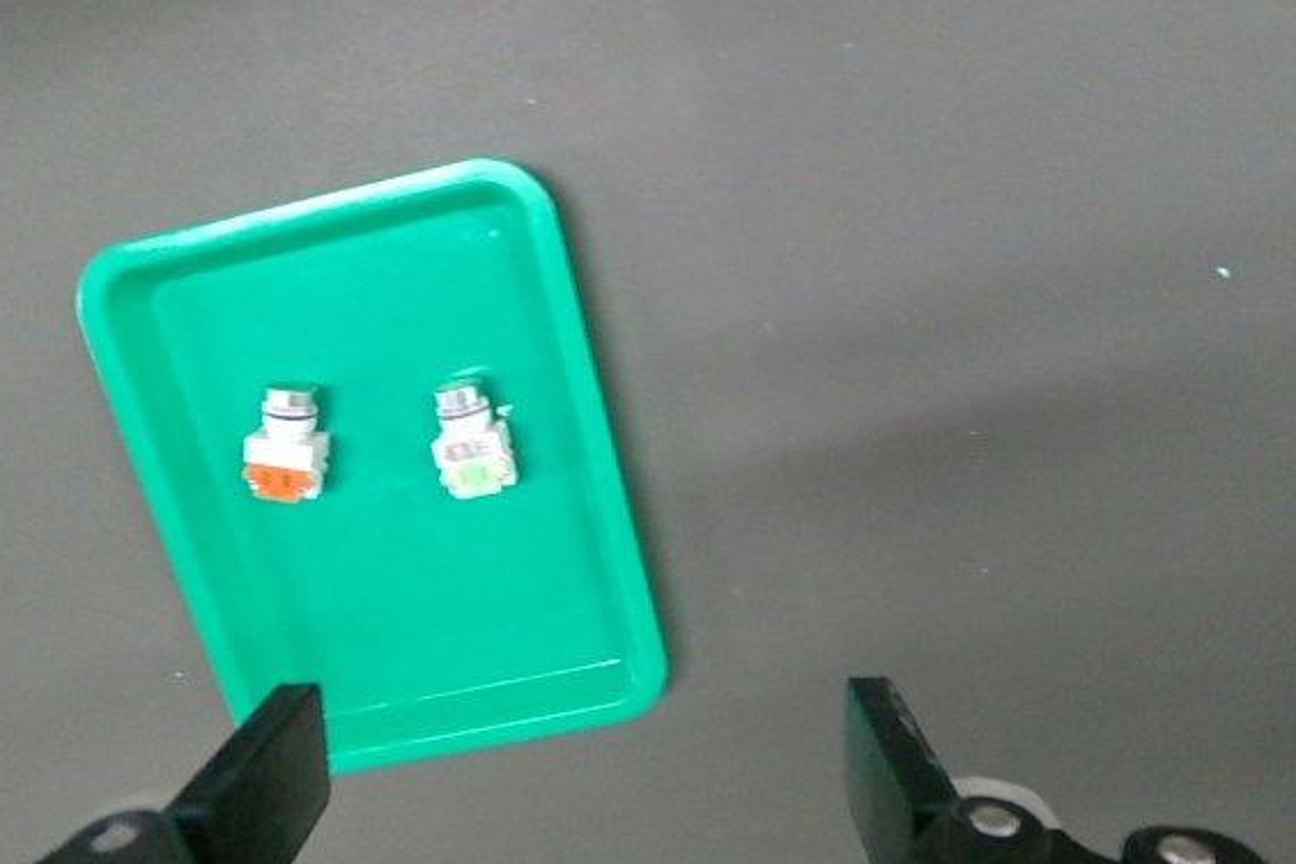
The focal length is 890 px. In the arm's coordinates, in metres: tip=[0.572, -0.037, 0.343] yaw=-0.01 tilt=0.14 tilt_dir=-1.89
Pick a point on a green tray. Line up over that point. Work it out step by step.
Green tray: pixel (458, 623)
Where the gripper would land: (653, 378)
Error right in the picture ≈ -0.122 m
Error up in the picture ≈ -0.153 m
Picture right, in the arm's axes = (cos(yaw), sin(yaw)) = (cos(-0.01), sin(-0.01)) = (1.000, -0.010)
Picture up, in the arm's axes = (-sin(yaw), cos(yaw)) = (0.010, 1.000)
Move = error right × picture right + error up × picture up = -0.122 × (1.000, -0.010) + (-0.153) × (0.010, 1.000) = (-0.124, -0.152) m
Goal = tip + move = (0.572, -0.037) + (-0.124, -0.152) = (0.448, -0.189) m
Distance to move = √((-0.124)² + (-0.152)²) = 0.196 m
Lined up to begin with (within 0.02 m)? 0.196 ≥ 0.02, so no
